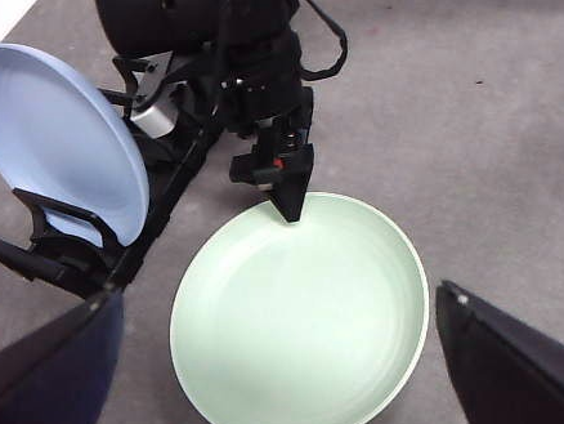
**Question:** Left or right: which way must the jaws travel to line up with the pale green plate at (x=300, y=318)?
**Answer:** Right

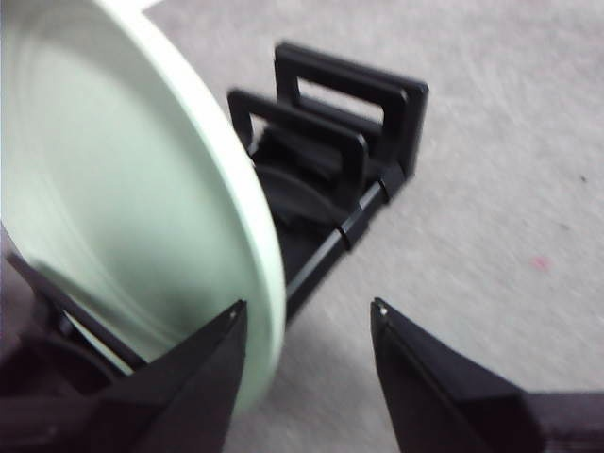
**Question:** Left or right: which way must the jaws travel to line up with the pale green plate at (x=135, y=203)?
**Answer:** Left

